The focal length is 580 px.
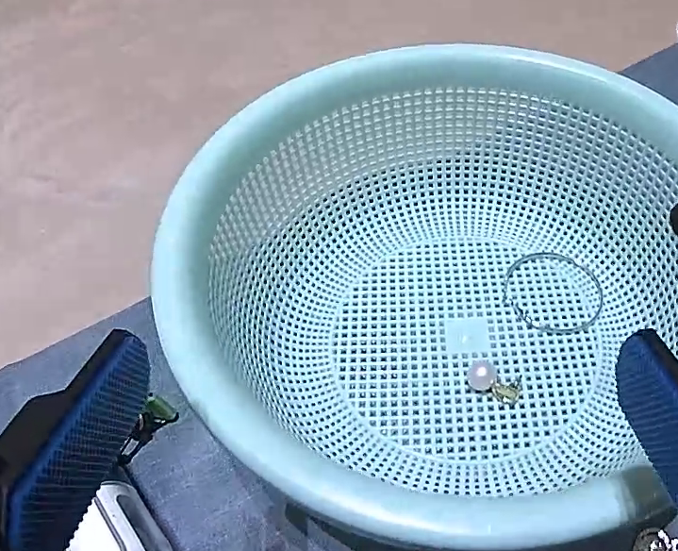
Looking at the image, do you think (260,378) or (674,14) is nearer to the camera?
(260,378)

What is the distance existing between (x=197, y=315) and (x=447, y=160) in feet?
0.493

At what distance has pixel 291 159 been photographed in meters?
0.231

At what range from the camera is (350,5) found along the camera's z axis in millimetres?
425

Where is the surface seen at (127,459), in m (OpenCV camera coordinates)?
(-0.086, 0.077, 0.219)

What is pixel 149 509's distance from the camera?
206mm

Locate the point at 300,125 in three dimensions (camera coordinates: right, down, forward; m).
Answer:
(-0.016, -0.059, 0.227)

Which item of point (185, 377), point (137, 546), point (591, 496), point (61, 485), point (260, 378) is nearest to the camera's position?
point (61, 485)

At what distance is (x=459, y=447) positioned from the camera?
0.203m

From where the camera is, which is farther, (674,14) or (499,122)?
(674,14)

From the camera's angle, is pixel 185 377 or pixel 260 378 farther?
pixel 260 378

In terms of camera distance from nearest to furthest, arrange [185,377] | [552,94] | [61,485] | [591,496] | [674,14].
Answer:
[61,485] → [591,496] → [185,377] → [552,94] → [674,14]

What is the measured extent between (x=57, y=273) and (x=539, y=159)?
0.248m

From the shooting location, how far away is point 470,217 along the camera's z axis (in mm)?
270

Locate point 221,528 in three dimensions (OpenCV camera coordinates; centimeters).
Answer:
(-4.4, 9.5, 19.9)

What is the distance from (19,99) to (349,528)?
0.430 m

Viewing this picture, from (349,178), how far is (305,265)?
4.3cm

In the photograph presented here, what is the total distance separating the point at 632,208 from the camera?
225 millimetres

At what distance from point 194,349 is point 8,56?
478 millimetres

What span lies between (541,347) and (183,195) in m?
0.148

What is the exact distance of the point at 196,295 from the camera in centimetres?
16.9

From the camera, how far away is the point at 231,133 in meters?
0.209

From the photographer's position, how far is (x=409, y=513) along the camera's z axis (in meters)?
0.119
